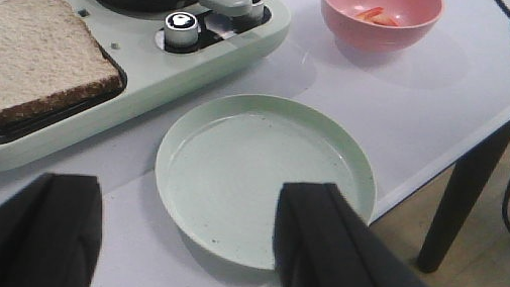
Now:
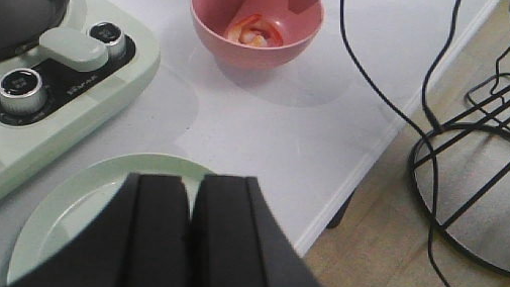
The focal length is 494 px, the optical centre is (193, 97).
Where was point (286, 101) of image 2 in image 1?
[399, 81]
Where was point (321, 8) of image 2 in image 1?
[441, 0]
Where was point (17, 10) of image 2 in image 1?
out of view
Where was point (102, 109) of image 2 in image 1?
[239, 55]
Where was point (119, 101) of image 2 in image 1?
[253, 52]
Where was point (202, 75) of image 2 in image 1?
[323, 52]
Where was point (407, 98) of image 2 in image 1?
out of view
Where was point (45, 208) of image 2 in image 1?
[186, 121]
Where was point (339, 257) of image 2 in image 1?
out of view
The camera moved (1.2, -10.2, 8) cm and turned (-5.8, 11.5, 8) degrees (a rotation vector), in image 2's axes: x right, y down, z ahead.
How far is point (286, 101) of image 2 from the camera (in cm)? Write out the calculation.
In image 1: (399, 81)
Lens distortion: small
Corrected for the turn = (399, 81) rotated by (5.8, -11.5, -8) degrees = (285, 12)
Disparity in y = 12 - 101 = -89 px
Pixels from centre = 12 - 97 = -85 px
Depth = (focal length · move down - pixels from centre · move ahead) / disparity = (494 · (-10.2) - (-85) · 8) / (-89) = (-5038.8 - (-680)) / (-89) = -4358.8 / (-89) = 49.0 cm
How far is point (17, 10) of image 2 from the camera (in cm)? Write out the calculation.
In image 1: out of view, so can't triangulate
Estimated depth ≈ 47.4 cm
